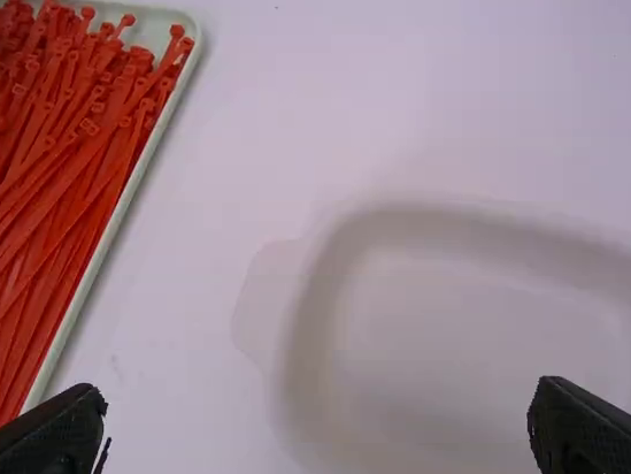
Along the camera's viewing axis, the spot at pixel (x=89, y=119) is 31 cm out.
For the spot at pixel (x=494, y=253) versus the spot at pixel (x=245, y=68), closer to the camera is the spot at pixel (x=494, y=253).
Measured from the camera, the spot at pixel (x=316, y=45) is 33 cm away.
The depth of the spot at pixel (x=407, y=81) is 30 cm.
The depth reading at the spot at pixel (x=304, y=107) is 31 cm.
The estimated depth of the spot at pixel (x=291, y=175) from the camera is 29 cm.
